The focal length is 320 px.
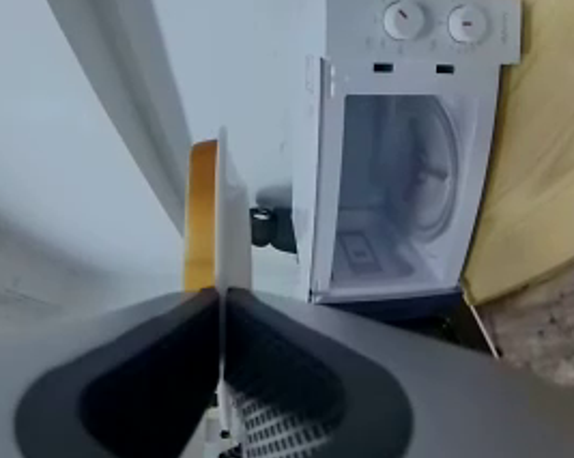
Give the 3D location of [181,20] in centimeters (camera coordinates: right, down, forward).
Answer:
(-25.1, -50.7, 65.7)

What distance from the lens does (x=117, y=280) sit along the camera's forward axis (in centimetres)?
325.0

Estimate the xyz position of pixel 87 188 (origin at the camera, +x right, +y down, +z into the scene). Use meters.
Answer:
(-0.848, -0.139, 1.228)

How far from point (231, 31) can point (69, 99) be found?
0.48m

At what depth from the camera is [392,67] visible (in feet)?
1.15

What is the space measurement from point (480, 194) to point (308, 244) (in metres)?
0.26

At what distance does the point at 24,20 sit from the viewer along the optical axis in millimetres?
442

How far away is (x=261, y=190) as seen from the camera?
1585mm

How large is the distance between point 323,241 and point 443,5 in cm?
32.7

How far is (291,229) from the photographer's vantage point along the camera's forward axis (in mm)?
1602

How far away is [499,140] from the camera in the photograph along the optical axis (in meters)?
0.42

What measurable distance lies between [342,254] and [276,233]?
1038 mm

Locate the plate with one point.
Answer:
[222,209]

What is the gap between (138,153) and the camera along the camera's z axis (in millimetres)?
1037

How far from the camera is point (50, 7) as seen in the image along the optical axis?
1.405 feet

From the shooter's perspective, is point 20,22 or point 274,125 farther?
point 274,125

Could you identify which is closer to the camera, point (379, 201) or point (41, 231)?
point (379, 201)

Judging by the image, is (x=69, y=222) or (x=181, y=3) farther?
(x=69, y=222)
